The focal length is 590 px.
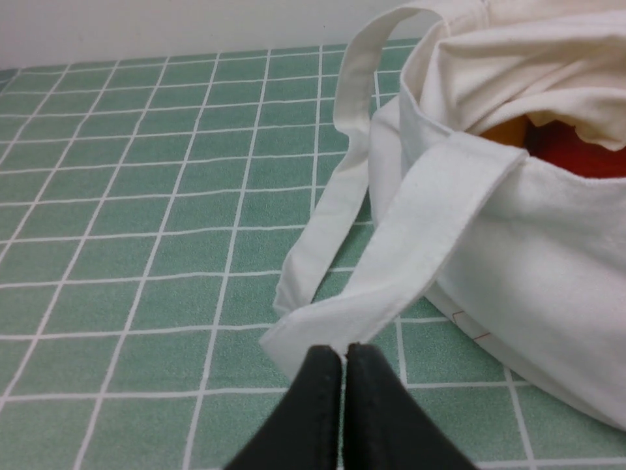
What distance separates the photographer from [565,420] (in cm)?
27.2

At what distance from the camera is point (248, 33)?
0.556 metres

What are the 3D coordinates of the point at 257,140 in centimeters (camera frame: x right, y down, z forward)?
(-4.3, -7.3, 45.5)

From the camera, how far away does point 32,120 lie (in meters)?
0.508

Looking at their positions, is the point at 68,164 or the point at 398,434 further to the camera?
the point at 68,164

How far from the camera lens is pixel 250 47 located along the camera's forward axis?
568 millimetres

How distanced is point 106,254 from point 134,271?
0.027 meters

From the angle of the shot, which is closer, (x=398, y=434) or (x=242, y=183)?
(x=398, y=434)

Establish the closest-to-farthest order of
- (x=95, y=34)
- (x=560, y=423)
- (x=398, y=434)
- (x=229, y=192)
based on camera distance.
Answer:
(x=398, y=434) → (x=560, y=423) → (x=229, y=192) → (x=95, y=34)

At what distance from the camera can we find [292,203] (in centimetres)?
39.6

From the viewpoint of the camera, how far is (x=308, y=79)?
518 millimetres

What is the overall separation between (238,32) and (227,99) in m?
0.090

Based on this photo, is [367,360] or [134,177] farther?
[134,177]

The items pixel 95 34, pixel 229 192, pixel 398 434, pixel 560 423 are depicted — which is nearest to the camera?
pixel 398 434

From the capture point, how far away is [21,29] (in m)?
0.565

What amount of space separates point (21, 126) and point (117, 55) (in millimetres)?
125

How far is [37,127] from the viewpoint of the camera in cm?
49.8

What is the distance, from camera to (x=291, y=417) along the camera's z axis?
8.7cm

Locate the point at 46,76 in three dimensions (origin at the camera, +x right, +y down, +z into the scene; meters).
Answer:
(-0.250, -0.149, 0.566)

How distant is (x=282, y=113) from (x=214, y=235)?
14.7 cm

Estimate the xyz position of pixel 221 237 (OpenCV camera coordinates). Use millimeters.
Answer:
(-58, 2, 377)

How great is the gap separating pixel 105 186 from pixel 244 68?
18.4cm

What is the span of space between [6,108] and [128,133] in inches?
5.16
